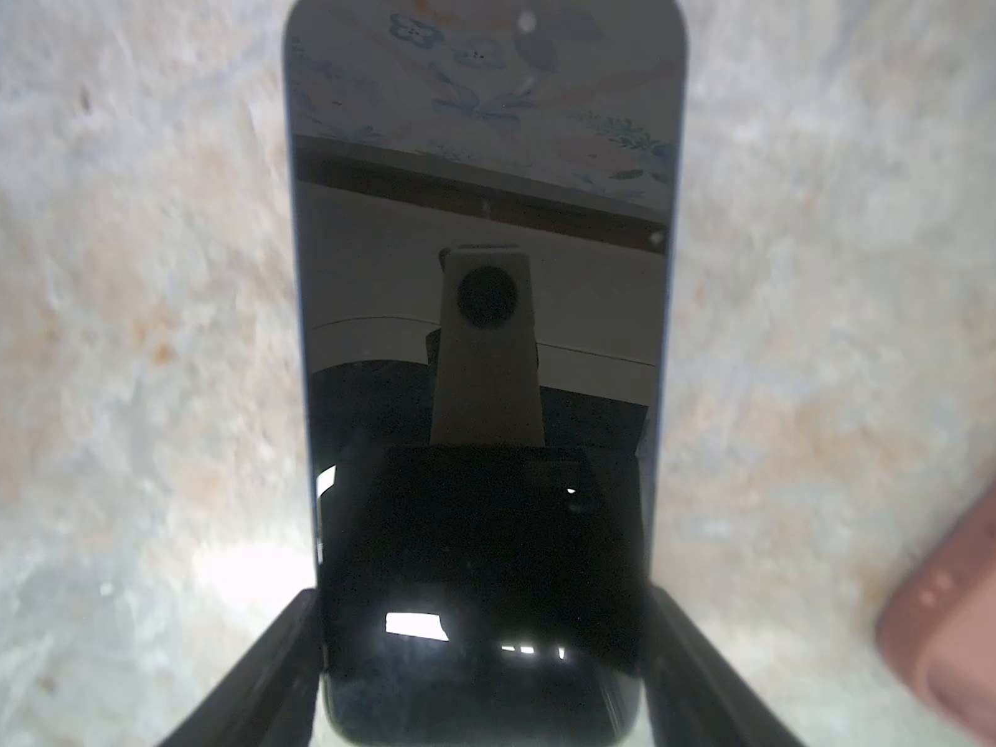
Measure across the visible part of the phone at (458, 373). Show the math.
True size ≈ 7.1 cm
Opposite edges: (305, 373), (660, 373)
Size in pixels = 660 - 305 = 355 px
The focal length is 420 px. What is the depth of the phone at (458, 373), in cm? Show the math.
Depth = focal length · true size / size in pixels = 420 · 7.1 / 355 = 8.4 cm
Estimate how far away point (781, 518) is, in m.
0.095
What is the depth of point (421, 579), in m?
0.089
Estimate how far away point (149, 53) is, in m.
0.086
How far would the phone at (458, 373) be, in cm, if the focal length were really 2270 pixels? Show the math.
Depth = focal length · true size / size in pixels = 2270 · 7.1 / 355 = 45.4 cm
